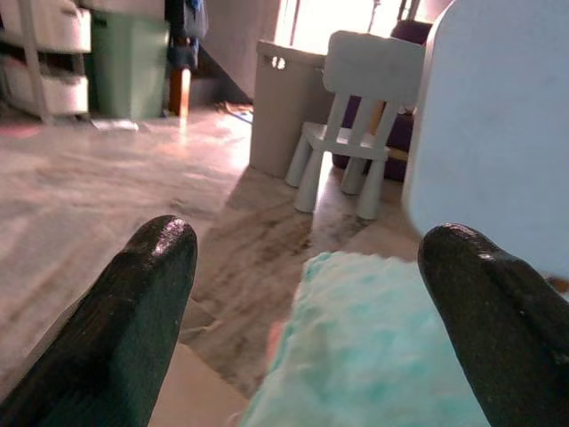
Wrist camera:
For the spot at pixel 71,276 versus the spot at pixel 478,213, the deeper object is the spot at pixel 71,276.
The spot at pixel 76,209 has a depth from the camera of 116.5 centimeters.
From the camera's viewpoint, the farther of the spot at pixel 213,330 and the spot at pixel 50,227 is the spot at pixel 50,227.
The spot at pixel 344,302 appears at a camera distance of 19.1 centimeters.
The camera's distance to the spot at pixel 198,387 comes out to 68.9 centimeters.
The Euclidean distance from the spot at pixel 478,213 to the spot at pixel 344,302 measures 15.3 centimeters.
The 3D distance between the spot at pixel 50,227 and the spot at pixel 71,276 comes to 25.5 centimeters.
